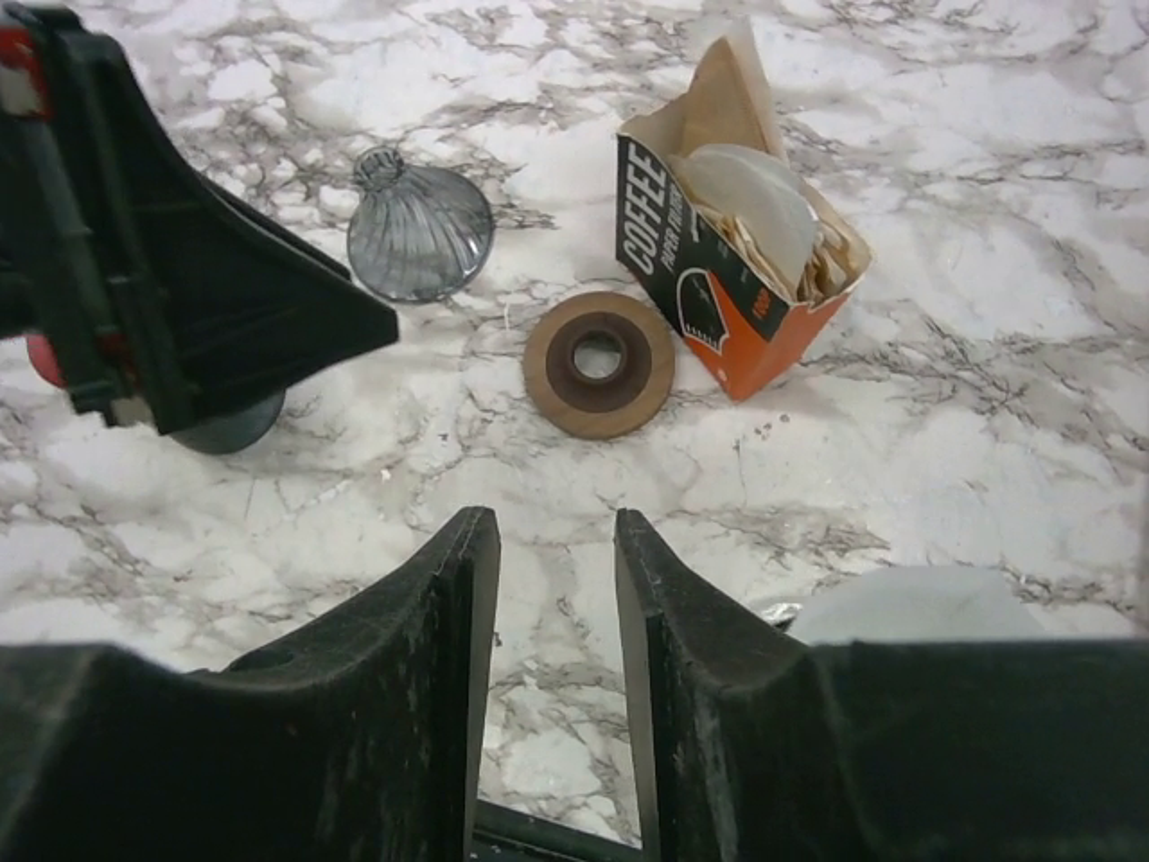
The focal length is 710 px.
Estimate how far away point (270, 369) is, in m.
0.225
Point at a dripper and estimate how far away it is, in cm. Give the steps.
Position in the image: (419, 230)
Endpoints: (350, 220), (493, 236)
Span in the image = sqrt((493 - 350)^2 + (236 - 220)^2) = 144 px
Physical span: about 10.9 cm
Distance = focal length * physical span / span in the image = 710 * 10.9 / 144 = 53.7 cm
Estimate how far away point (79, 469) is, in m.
0.498
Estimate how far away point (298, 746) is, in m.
0.052
